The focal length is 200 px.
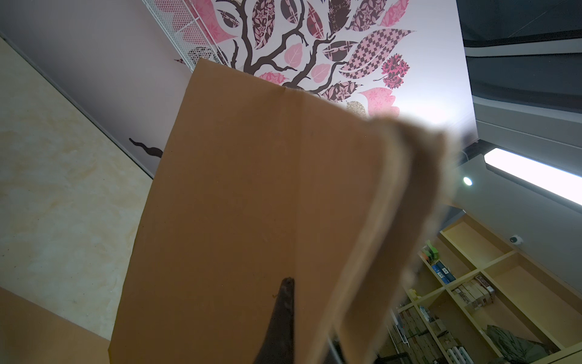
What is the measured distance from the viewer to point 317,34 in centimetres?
53.0

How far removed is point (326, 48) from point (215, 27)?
0.283 meters

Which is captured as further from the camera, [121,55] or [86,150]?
[121,55]

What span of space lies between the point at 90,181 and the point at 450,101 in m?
0.972

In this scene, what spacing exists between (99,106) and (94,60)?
10.6 cm

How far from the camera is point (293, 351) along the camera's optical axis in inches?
2.32

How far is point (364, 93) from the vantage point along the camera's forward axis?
23.83 inches

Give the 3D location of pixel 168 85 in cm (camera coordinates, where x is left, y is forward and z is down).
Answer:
(33.1, 53.9, -22.2)

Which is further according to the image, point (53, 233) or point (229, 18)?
point (229, 18)

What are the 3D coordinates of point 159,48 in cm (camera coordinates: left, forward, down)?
(33.1, 50.2, -29.2)

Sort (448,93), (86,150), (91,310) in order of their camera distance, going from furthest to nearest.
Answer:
(448,93) → (86,150) → (91,310)

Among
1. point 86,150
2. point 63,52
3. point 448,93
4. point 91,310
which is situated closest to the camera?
point 91,310

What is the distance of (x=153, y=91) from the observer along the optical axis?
541 mm

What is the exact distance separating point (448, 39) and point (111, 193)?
929 mm

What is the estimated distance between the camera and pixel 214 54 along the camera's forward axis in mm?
522

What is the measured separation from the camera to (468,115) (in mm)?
667

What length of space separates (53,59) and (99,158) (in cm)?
25.9

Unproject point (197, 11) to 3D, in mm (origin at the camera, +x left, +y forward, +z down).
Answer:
(228, 483, -364)

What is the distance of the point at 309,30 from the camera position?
525mm

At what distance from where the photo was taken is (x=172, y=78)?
0.533 m

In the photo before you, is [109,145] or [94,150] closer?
[94,150]

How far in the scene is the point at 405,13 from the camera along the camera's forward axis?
0.530 metres

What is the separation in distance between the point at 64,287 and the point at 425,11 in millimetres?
921
